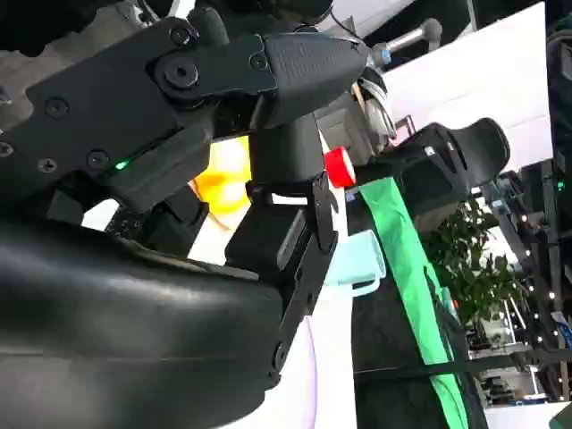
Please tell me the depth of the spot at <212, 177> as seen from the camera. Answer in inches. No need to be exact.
14 inches
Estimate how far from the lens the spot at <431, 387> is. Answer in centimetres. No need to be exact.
87 centimetres
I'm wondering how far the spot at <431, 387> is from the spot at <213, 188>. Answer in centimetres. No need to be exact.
83 centimetres
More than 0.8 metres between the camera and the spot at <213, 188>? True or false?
False
